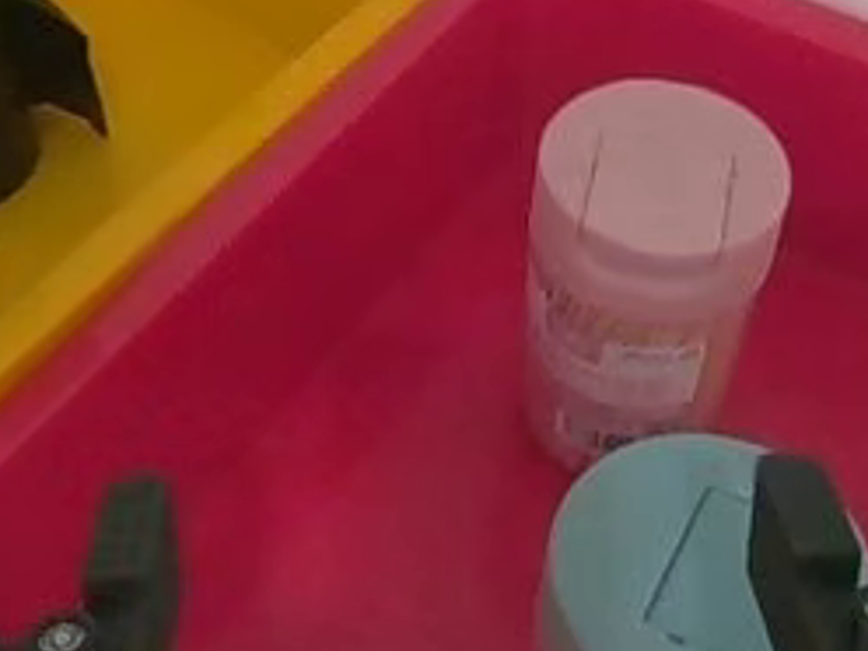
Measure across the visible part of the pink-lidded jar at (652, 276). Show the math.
Actual span ≈ 4.6 cm
Opposite edges: (525, 267), (763, 284)
Span in pixels = sqrt((763 - 525)^2 + (284 - 267)^2) = 239 px
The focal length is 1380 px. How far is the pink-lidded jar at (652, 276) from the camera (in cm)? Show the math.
Depth = focal length * actual span / span in pixels = 1380 * 4.6 / 239 = 26.6 cm
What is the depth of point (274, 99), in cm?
30.1
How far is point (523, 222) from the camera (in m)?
0.36
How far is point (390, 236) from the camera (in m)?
0.34
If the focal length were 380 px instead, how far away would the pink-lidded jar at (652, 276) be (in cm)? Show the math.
Depth = focal length * actual span / span in pixels = 380 * 4.6 / 239 = 7.3 cm
